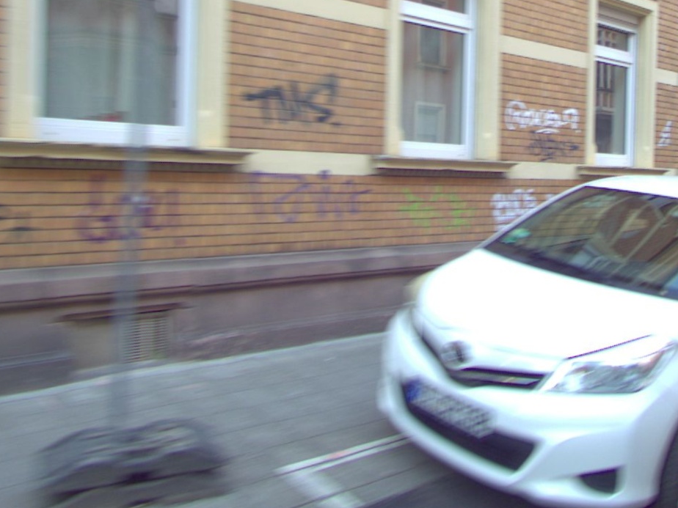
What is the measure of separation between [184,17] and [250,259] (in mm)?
1833

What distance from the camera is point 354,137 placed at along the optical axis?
20.6 ft

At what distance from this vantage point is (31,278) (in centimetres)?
479

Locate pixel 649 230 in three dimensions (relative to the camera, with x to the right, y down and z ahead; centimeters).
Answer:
(218, -15, 497)

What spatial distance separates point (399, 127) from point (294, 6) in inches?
56.1

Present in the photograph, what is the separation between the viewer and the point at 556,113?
25.8 feet

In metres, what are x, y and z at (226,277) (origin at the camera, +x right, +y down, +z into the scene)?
(-0.83, 0.16, 5.56)

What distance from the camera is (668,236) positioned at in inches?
191

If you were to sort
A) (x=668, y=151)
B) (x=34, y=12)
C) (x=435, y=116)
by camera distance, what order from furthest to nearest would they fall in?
(x=668, y=151) > (x=435, y=116) > (x=34, y=12)

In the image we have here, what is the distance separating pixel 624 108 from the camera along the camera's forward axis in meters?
9.30

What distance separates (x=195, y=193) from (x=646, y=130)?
20.8 feet

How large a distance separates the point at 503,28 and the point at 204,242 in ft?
12.8

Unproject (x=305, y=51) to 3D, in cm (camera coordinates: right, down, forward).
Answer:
(-27, -160, 588)

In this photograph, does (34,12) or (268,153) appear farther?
(268,153)

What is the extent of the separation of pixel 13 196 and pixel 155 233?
964 mm

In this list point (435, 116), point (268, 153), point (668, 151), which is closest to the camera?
point (268, 153)

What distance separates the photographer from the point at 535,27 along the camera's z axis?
752 centimetres

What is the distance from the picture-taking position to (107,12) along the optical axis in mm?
5474

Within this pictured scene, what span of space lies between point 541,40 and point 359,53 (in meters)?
2.54

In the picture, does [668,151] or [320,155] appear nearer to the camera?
[320,155]

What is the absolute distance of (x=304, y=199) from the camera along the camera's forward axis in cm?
602

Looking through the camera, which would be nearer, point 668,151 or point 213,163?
point 213,163

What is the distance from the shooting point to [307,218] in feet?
19.9
